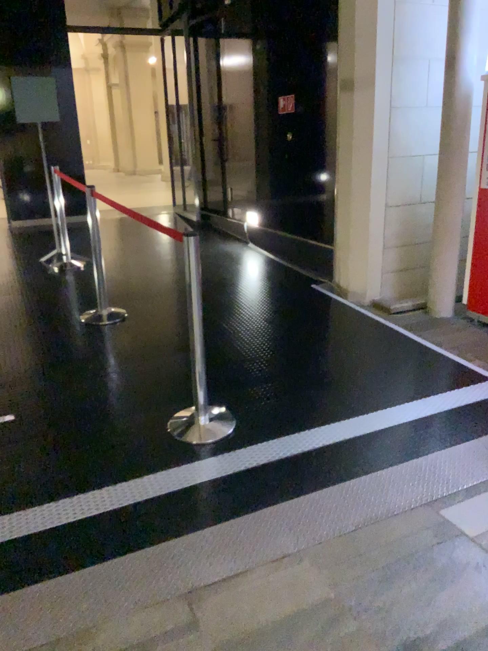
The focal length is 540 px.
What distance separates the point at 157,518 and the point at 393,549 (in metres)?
0.92

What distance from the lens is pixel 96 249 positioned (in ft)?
13.4

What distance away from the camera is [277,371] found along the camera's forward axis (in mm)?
3406

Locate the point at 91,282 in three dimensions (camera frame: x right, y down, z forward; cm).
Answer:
(-114, -27, 410)

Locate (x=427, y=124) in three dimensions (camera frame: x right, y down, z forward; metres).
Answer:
(1.56, -1.64, 4.61)

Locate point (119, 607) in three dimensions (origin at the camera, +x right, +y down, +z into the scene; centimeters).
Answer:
(-41, 95, 179)

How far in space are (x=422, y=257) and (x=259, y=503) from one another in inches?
132

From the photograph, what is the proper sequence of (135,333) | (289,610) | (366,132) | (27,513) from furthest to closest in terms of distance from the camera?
(366,132)
(135,333)
(27,513)
(289,610)

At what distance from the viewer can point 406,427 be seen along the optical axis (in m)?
2.80

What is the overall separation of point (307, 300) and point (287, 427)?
76.8 inches

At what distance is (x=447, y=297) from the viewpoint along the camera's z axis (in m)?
4.39

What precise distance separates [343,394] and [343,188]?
7.26 feet

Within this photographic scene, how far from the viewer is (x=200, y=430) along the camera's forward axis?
2.77 meters

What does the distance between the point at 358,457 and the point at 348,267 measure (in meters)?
2.53

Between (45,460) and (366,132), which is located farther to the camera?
(366,132)

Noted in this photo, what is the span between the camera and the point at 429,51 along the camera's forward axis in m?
4.44

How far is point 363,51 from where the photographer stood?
424 cm

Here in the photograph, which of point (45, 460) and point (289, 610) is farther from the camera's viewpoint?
point (45, 460)

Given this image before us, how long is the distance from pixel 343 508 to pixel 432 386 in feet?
4.10

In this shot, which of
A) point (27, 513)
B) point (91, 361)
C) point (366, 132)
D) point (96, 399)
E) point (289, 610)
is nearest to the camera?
point (289, 610)

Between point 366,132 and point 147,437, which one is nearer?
point 147,437

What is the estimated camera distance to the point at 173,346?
369 centimetres

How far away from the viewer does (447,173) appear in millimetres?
4141
